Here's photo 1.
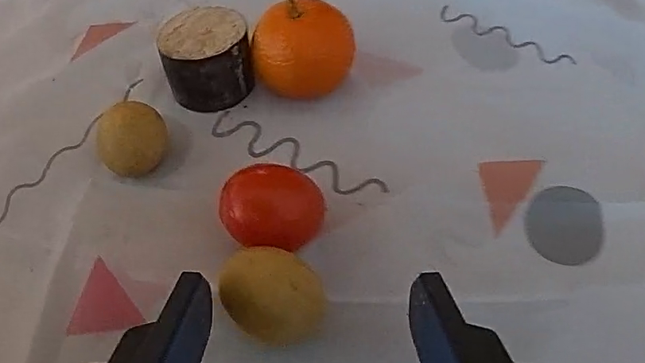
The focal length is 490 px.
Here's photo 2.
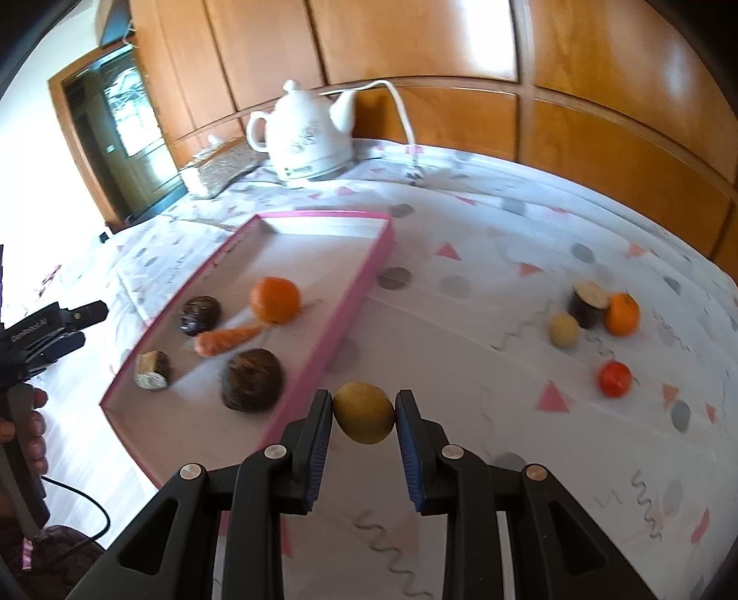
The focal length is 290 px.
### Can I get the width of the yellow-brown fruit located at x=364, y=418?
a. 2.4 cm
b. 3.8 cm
a

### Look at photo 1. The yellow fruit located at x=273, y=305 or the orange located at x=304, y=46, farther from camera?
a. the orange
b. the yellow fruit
a

